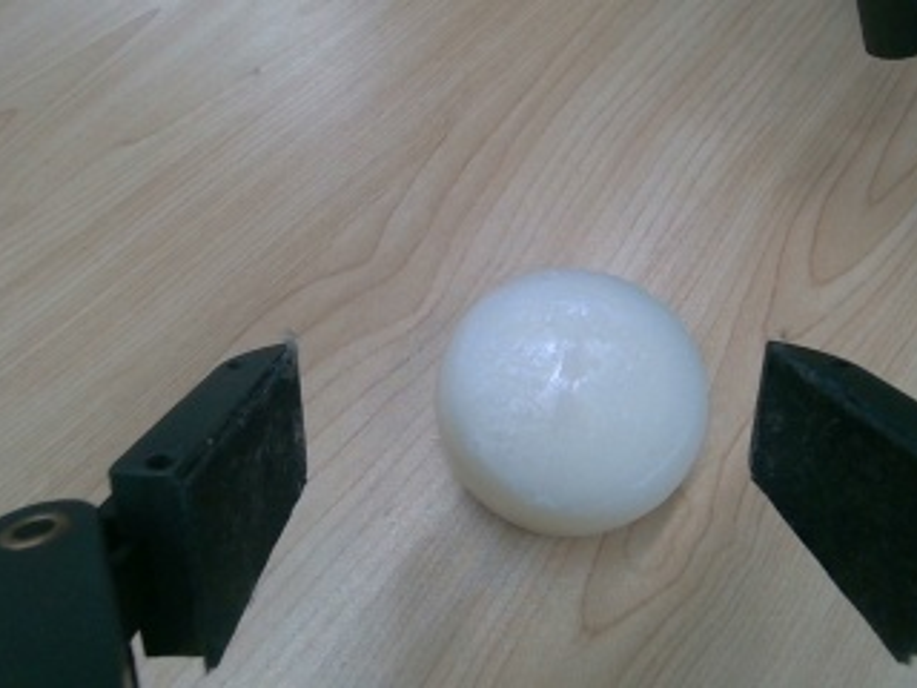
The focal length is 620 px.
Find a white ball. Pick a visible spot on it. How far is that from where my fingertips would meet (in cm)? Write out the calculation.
Where the fingertips would meet: at (517, 385), depth ≈ 11.4 cm
White ball: at (571, 408), depth ≈ 13.9 cm
Ahead = object depth - fingertip depth = 13.9 - 11.4 = 2.5 cm
Right of the fingertips ≈ 1.4 cm
Down from the fingertips ≈ 0.7 cm
Distance = √(ahead² + right² + down²) = √(2.5² + 1.4² + 0.7²) = 2.9 cm
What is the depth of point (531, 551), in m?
0.162
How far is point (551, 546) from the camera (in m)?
0.163
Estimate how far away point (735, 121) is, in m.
0.220
